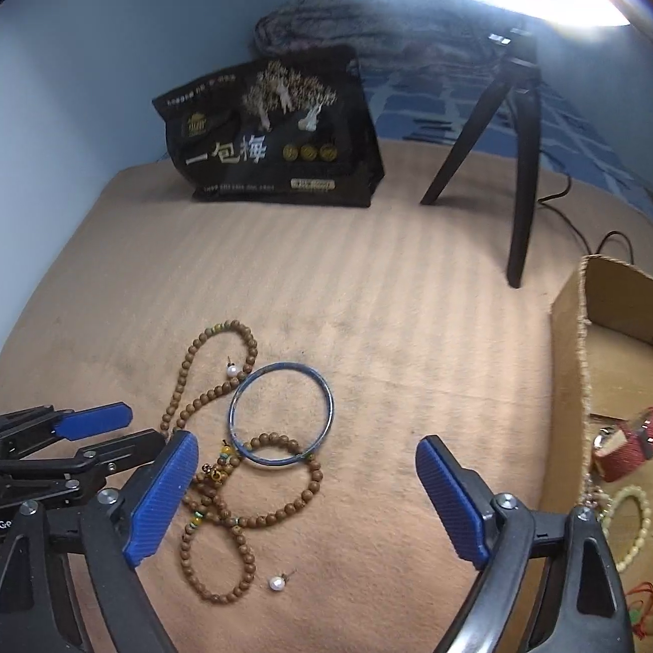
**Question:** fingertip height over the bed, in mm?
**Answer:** 58 mm

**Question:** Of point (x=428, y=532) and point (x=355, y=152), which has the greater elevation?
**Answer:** point (x=355, y=152)

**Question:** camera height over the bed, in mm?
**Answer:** 186 mm

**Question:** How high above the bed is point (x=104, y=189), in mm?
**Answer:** 17 mm

